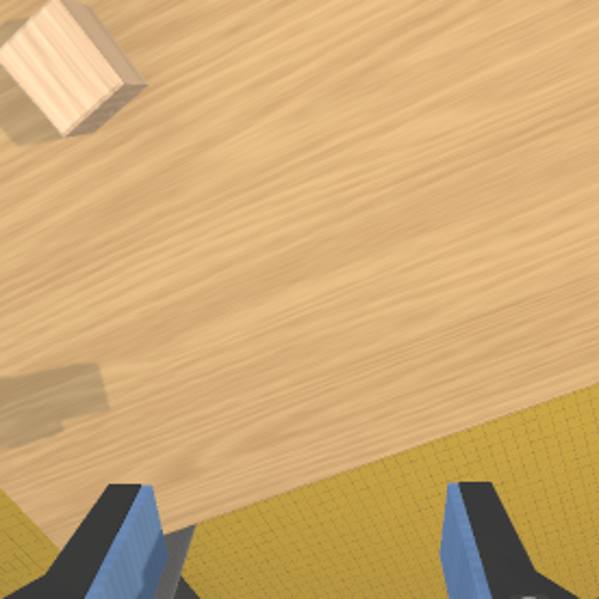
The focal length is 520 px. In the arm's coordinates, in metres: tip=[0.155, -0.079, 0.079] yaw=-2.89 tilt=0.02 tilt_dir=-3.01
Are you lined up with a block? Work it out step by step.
Block: pixel (70, 68)
Spot straight below the gripper: (316, 313)
Offset right in the picture ≈ -0.077 m
Offset up in the picture ≈ 0.098 m
Picture right, in the arm's axes = (cos(yaw), sin(yaw)) = (cos(-2.89), sin(-2.89)) = (-0.969, -0.249)
Picture up, in the arm's axes = (-sin(yaw), cos(yaw)) = (0.249, -0.969)
Move = offset right × picture right + offset up × picture up = -0.077 × (-0.969, -0.249) + 0.098 × (0.249, -0.969) = (0.099, -0.076) m
Target = tip + move = (0.155, -0.079) + (0.099, -0.076) = (0.254, -0.155) m
Distance to move = √(0.099² + (-0.076)²) = 0.125 m
Lined up (within 0.02 m)? 0.125 ≥ 0.02, so no
